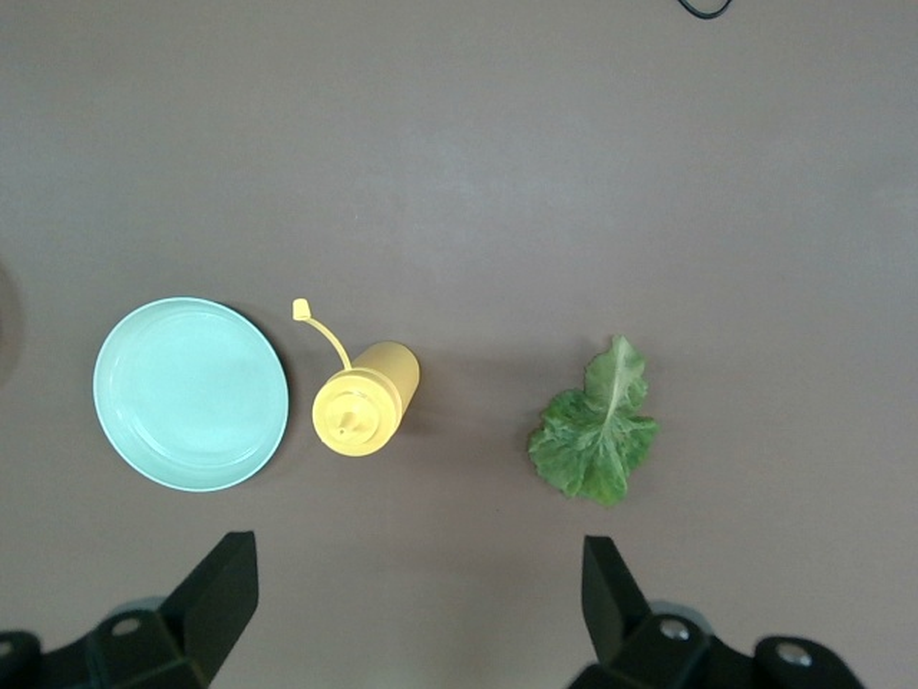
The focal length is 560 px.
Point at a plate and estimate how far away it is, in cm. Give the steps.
Pixel: (190, 383)
Edge pixels: (93, 394), (287, 394)
Size in pixels = 287 - 93 = 194 px
Real size ≈ 19.6 cm
Distance = focal length * real size / size in pixels = 560 * 19.6 / 194 = 56.6 cm
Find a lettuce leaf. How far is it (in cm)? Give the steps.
Pixel: (591, 441)
Edge pixels: (563, 492), (637, 353)
Size in pixels = sqrt((637 - 563)^2 + (492 - 353)^2) = 157 px
Real size ≈ 15.8 cm
Distance = focal length * real size / size in pixels = 560 * 15.8 / 157 = 56.4 cm
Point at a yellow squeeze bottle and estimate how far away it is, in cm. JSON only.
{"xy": [359, 408], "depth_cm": 39.0}
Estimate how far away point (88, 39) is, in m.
0.527
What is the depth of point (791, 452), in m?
0.559
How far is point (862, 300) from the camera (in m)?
0.534
